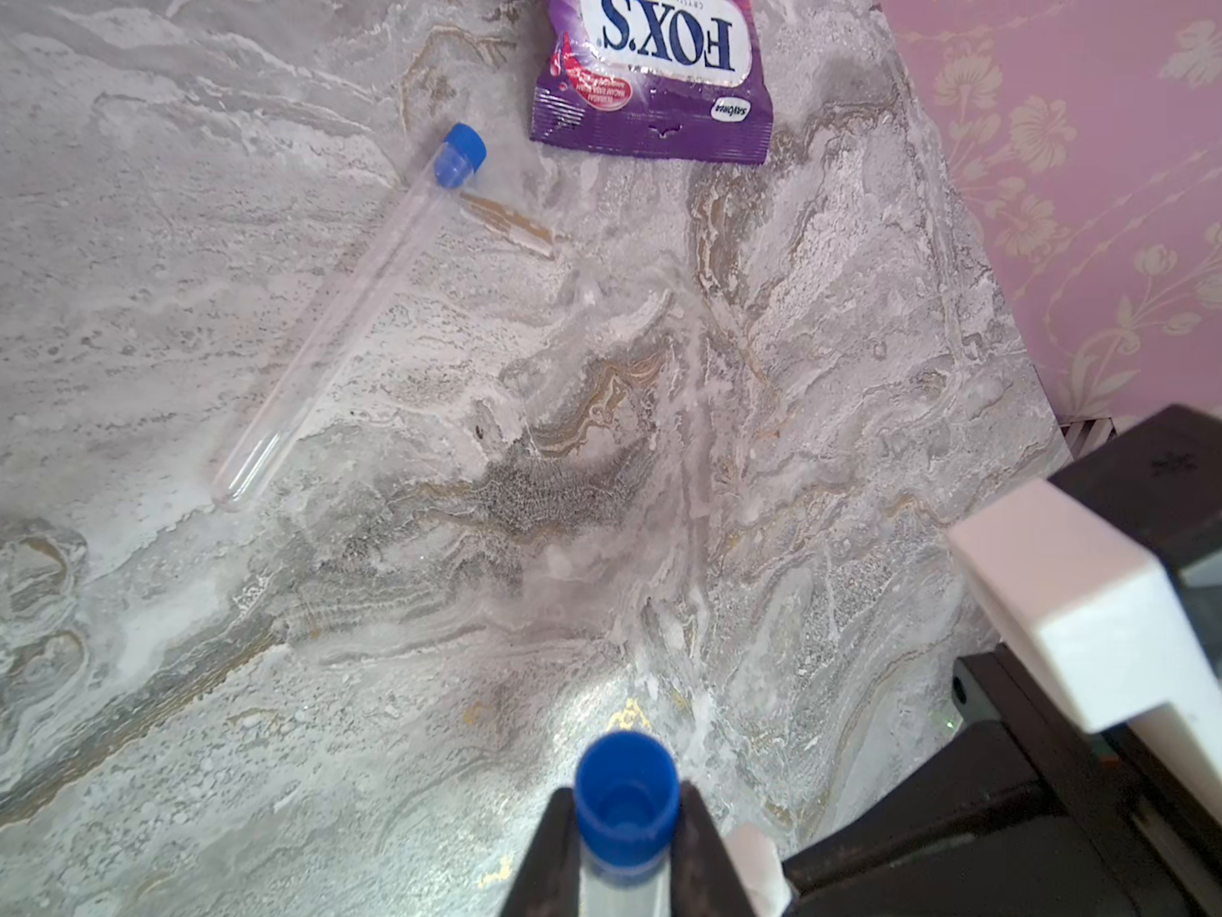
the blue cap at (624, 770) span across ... 0.6 inches
